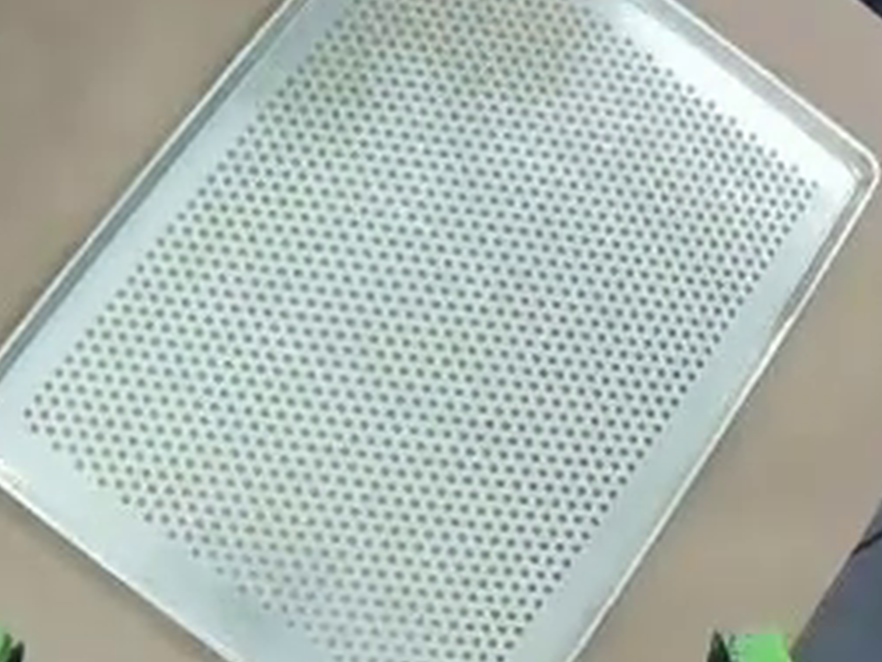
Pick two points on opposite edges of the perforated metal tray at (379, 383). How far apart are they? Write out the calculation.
Real span ≈ 30.7 cm
Edges: (181, 129), (674, 499)
Span in pixels = √((674 − 181)² + (499 − 129)²) = 616 px
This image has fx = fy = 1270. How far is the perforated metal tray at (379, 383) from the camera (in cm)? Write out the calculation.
Distance from the camera = focal length × real span / span in pixels = 1270 × 30.7 / 616 = 63.3 cm
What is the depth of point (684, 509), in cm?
61.3
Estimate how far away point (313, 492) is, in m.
0.598
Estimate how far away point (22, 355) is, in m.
0.596
